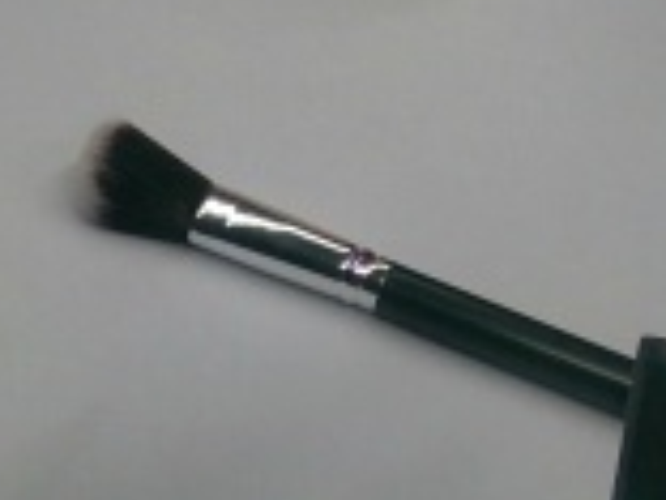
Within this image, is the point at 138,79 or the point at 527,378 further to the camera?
the point at 138,79

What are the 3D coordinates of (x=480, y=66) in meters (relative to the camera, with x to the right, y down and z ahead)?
(0.042, -0.053, 0.286)

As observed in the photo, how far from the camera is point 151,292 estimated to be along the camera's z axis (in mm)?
205

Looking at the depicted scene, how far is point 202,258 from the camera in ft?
0.707

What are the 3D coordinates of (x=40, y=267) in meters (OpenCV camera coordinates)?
(-0.067, 0.004, 0.206)

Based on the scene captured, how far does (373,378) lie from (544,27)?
0.155m

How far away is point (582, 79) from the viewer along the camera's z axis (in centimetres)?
28.8

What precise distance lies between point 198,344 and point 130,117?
7.9cm

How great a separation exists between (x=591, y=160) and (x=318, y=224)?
81 mm

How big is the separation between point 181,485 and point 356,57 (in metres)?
0.152

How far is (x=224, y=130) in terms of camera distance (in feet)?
0.817

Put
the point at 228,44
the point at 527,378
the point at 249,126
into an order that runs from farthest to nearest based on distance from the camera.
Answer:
the point at 228,44, the point at 249,126, the point at 527,378

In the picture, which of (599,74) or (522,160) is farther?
(599,74)

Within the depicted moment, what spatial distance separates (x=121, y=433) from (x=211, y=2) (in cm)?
16.1

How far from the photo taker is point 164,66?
266 mm

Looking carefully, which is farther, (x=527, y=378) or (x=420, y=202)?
(x=420, y=202)

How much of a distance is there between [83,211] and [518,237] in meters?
0.107

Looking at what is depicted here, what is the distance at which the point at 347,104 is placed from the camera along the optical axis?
0.867 feet

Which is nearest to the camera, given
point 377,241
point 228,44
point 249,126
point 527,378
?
point 527,378

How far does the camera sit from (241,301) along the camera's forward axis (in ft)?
0.682

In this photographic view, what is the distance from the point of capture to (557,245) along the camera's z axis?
9.29 inches

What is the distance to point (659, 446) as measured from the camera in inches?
3.62

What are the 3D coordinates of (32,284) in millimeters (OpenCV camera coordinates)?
(-68, 8, 202)
